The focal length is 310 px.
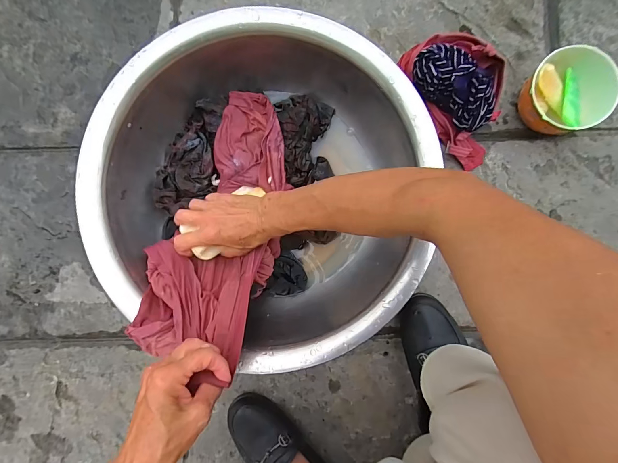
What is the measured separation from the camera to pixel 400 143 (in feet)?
1.319

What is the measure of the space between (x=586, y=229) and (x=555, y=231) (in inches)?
18.34

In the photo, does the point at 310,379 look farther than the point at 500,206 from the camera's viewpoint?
Yes

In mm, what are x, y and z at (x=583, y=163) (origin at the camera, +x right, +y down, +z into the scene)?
(440, -109, 493)

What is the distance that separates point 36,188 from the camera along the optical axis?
48.4cm

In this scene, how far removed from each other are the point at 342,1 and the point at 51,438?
0.826 metres

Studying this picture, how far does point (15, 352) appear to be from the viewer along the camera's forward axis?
0.483m

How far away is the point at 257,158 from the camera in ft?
1.371

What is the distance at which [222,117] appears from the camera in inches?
16.57

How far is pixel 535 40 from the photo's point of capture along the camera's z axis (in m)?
0.489

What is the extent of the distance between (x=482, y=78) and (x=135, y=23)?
52.7 cm

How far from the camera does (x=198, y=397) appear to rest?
27.8 centimetres

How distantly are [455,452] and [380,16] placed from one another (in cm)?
56.3

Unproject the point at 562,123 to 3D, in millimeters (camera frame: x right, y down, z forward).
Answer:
(363, -154, 440)

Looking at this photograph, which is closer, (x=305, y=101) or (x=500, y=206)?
(x=500, y=206)

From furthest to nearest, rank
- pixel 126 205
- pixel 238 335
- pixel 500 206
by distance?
pixel 126 205 → pixel 238 335 → pixel 500 206

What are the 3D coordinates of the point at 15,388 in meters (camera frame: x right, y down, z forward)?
(-0.464, 0.249, 0.484)

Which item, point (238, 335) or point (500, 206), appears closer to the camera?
point (500, 206)

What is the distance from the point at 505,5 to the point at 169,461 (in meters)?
0.731

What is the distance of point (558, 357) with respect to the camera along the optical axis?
0.126m

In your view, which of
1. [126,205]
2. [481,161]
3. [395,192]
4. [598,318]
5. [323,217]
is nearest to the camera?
[598,318]

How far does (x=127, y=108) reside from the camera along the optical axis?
0.378m

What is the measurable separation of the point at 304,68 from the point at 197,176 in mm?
225
